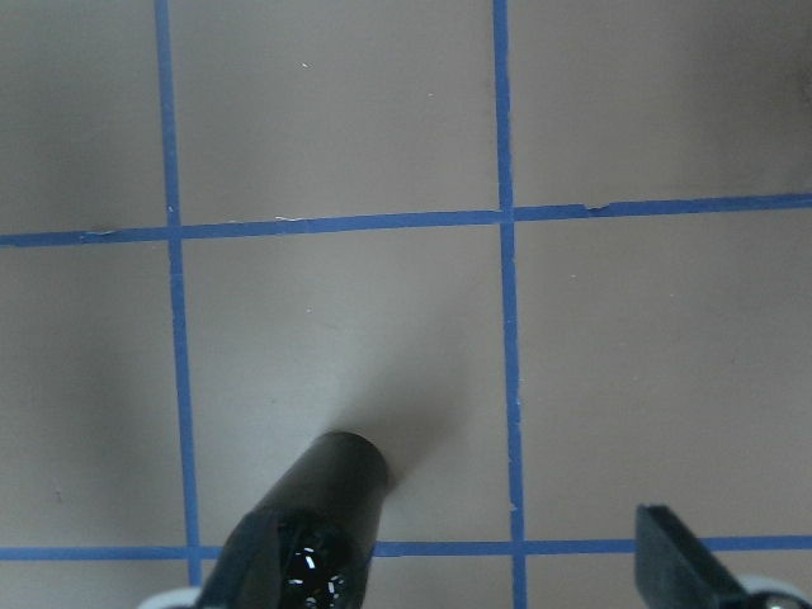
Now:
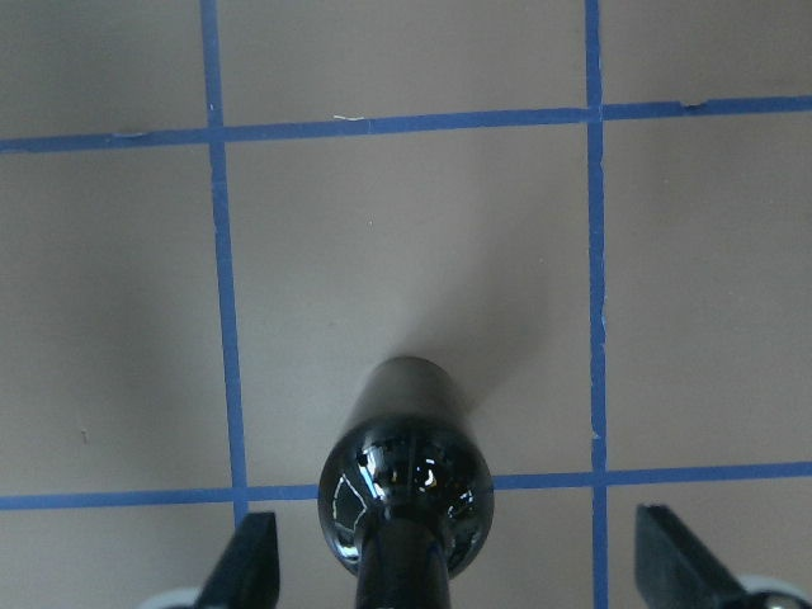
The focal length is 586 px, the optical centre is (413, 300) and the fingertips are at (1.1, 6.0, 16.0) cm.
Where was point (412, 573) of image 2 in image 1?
out of view
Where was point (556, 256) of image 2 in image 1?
[474, 343]
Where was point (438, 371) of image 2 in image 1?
[367, 445]
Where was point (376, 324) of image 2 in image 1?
[312, 401]
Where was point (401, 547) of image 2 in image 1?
out of view
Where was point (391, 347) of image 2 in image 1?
[326, 422]
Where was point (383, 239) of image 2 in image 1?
[319, 325]
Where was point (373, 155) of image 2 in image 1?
[310, 251]
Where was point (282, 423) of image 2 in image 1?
[230, 489]
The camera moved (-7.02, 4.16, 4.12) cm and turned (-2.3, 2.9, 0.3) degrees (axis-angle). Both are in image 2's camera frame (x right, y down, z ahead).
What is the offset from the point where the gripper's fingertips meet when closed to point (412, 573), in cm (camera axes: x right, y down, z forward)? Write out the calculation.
In image 1: out of view, so can't triangulate
Estimated depth ≈ 17.5 cm
Right of the camera = (x - centre x) × depth / focal length = (412 - 413) × 17.5 / 586 = 0.0 cm
Down from the camera = (y - centre y) × depth / focal length = (573 - 300) × 17.5 / 586 = 8.2 cm
Offset = (right, down, depth) - fingertips = (0.0, 8.2, 17.5) - (1.1, 6.0, 16.0) = (-1.1, 2.2, 1.5) cm
Between the fingers? no
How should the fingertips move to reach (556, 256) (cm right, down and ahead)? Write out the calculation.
In image 1: (474, 343)
Lens distortion: small
Without the rotation = (474, 343) rotated by (2.3, -2.9, -0.3) degrees = (444, 319)
Parallax in x = 444 - 556 = -112 px
Pixels from centre = 444 - 413 = 31 px
Depth = (focal length × move right - pixels from centre × move ahead) / parallax = (586 × (-7.02) - 31 × 4.12) / (-112) = (-4113.72 - 127.72) / (-112) = -4241.44 / (-112) = 37.9 cm
Right of the camera = (x - centre x) × depth / focal length = (556 - 413) × 37.9 / 586 = 9.2 cm
Down from the camera = (y - centre y) × depth / focal length = (256 - 300) × 37.9 / 586 = -2.8 cm
Offset = (right, down, depth) - fingertips = (9.2, -2.8, 37.9) - (1.1, 6.0, 16.0) = (8.1, -8.8, 21.9) cm
Between the fingers? no
